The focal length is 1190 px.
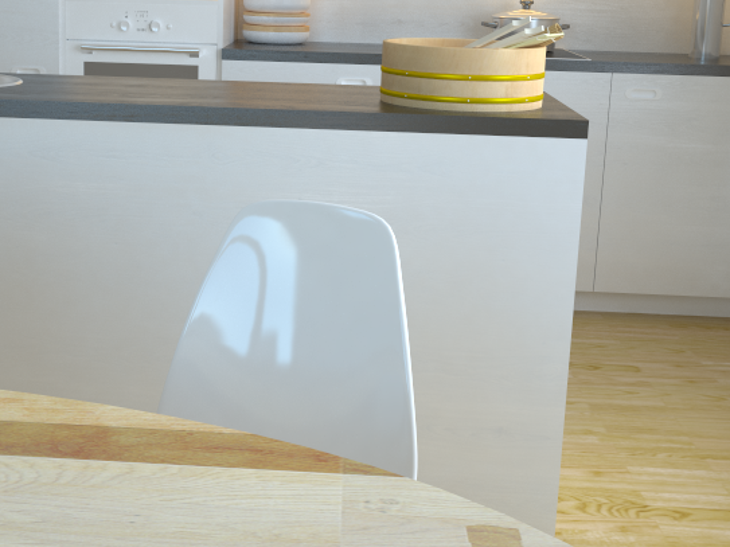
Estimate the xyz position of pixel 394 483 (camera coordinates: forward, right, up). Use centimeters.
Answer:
(126, 3, -22)

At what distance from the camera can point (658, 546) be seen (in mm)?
2766

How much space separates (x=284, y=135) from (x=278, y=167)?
0.07 meters

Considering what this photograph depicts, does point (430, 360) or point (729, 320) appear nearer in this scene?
point (430, 360)

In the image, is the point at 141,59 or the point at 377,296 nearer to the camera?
the point at 377,296

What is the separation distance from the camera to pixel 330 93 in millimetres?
2880

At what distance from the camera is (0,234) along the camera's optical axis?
8.50 feet

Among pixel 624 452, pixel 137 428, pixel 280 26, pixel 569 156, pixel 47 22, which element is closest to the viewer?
pixel 137 428

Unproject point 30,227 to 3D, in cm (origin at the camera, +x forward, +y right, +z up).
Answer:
(259, -74, 10)

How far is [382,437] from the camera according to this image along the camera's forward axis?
1.75 metres

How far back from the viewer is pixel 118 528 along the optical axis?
1122 millimetres

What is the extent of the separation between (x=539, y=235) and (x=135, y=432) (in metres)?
1.43

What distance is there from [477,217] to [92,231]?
85 centimetres

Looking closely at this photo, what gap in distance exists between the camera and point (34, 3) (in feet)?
13.8

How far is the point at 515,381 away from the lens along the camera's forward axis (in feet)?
8.81

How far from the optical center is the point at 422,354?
2.67 metres

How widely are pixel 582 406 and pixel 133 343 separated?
4.98 ft

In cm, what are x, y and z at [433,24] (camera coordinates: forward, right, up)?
(483, 28, 101)

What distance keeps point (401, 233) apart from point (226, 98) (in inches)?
20.0

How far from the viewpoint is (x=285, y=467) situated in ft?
4.20

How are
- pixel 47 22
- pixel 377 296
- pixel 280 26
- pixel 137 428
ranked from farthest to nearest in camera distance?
pixel 280 26 > pixel 47 22 > pixel 377 296 > pixel 137 428

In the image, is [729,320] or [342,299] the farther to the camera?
[729,320]

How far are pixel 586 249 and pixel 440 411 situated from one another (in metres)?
1.92
